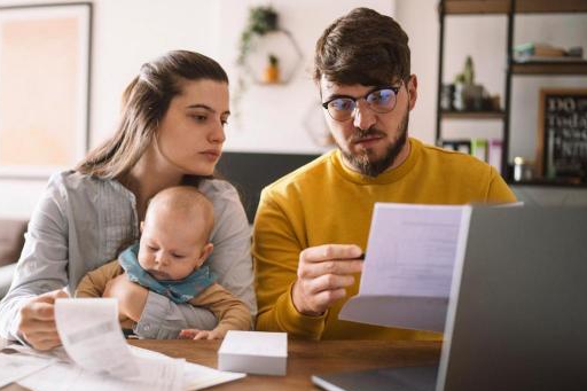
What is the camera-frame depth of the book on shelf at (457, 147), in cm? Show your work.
Edge pixels: (440, 144), (471, 146)
Actual span across the view ≈ 16.4 cm
Span in the image = √((471 - 440)² + (146 - 144)²) = 31 px
Focal length ≈ 620 px
Distance from the camera = focal length · actual span / span in the image = 620 · 16.4 / 31 = 328.0 cm
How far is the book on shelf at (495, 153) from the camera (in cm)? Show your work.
Edge pixels: (500, 138), (499, 172)
Actual span across the view ≈ 17.3 cm
Span in the image = √((500 - 499)² + (172 - 138)²) = 34 px
Distance from the camera = focal length · actual span / span in the image = 620 · 17.3 / 34 = 315.5 cm
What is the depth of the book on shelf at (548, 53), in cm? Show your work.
Edge pixels: (512, 52), (583, 52)
Actual span across the view ≈ 34.8 cm
Span in the image = 583 - 512 = 71 px
Distance from the camera = focal length · actual span / span in the image = 620 · 34.8 / 71 = 303.9 cm
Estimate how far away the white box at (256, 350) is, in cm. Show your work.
Edge pixels: (217, 351), (288, 355)
Actual span across the view ≈ 11.0 cm
Span in the image = √((288 - 217)² + (355 - 351)²) = 71 px
Distance from the camera = focal length · actual span / span in the image = 620 · 11.0 / 71 = 96.1 cm
